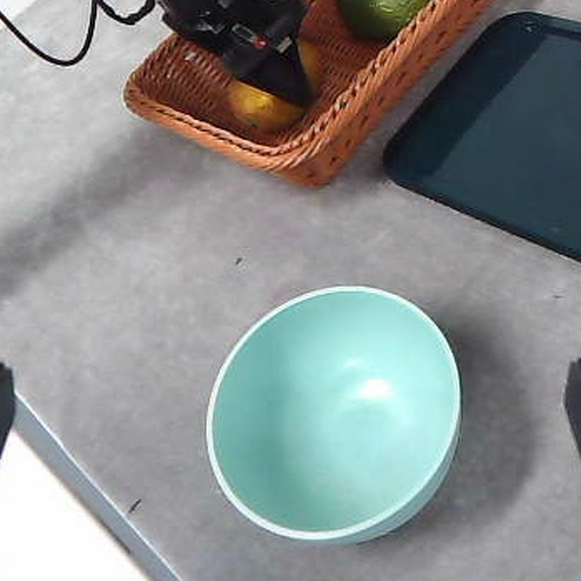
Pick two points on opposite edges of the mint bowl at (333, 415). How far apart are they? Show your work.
Actual span ≈ 12.0 cm
Edge pixels: (333, 288), (333, 543)
Apparent span = 543 - 288 = 255 px
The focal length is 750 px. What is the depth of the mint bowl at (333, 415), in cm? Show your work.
Distance = focal length × actual span / apparent span = 750 × 12.0 / 255 = 35.3 cm
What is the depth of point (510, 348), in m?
0.38
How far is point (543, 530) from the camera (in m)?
0.33
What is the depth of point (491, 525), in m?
0.33
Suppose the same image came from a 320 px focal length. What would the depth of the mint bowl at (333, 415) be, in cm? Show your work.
Distance = focal length × actual span / apparent span = 320 × 12.0 / 255 = 15.1 cm
